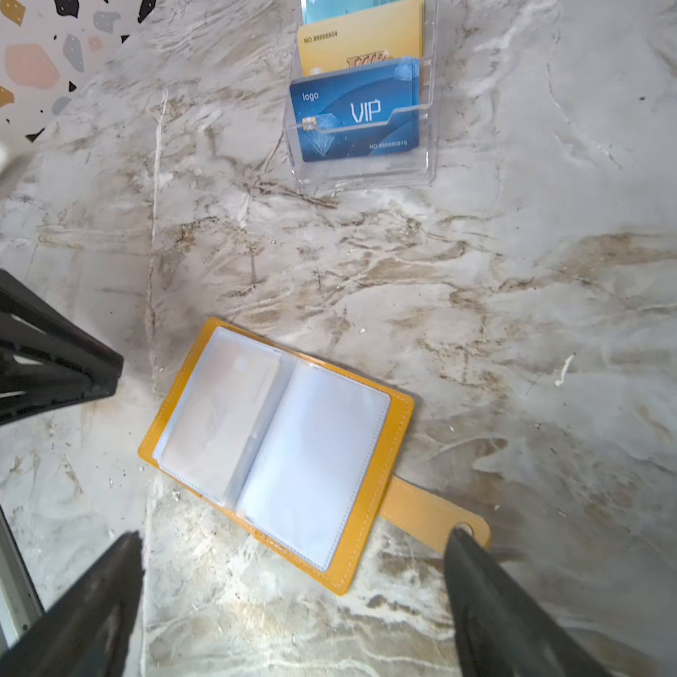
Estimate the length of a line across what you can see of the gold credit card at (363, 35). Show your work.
True size ≈ 8.5 cm
Opposite edges: (298, 46), (421, 27)
Size in pixels = √((421 - 298)² + (46 - 27)²) = 124 px
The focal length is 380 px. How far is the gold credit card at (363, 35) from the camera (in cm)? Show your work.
Distance from the camera = focal length × true size / size in pixels = 380 × 8.5 / 124 = 26.0 cm
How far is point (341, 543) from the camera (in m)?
0.20
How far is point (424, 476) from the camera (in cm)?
20.4
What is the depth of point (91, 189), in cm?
40.8
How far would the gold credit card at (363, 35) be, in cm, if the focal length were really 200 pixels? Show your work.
Distance from the camera = focal length × true size / size in pixels = 200 × 8.5 / 124 = 13.7 cm
